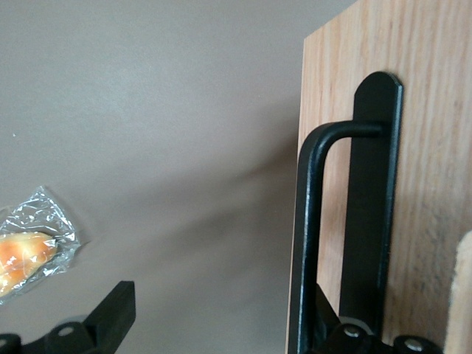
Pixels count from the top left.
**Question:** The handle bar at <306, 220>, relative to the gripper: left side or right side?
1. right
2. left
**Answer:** 1

